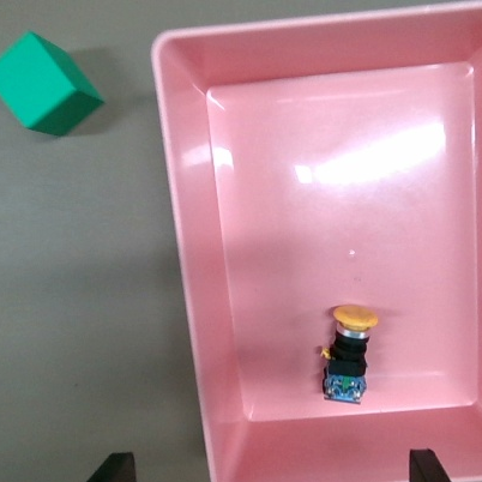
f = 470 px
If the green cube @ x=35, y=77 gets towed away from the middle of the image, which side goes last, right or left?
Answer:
right
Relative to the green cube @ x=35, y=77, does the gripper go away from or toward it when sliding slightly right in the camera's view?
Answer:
away from
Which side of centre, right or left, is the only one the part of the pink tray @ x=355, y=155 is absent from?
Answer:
left
